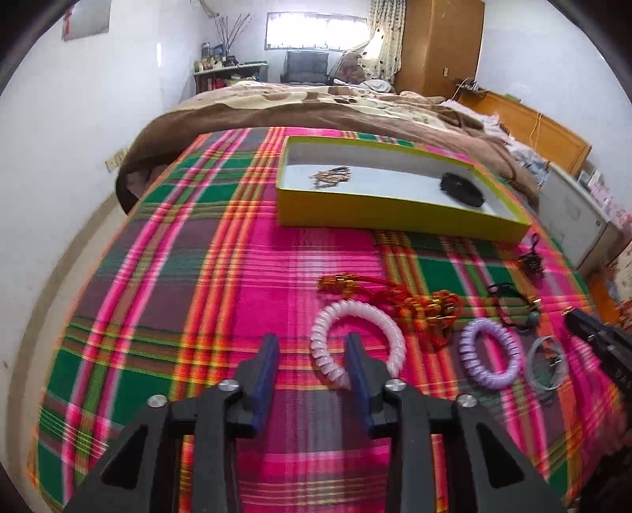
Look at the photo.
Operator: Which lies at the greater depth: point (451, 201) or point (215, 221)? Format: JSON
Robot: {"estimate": "point (451, 201)"}
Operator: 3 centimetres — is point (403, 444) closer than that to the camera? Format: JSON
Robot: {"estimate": false}
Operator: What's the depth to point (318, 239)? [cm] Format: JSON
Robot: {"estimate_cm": 18.5}
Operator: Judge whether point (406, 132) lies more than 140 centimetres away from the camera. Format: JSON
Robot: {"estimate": false}
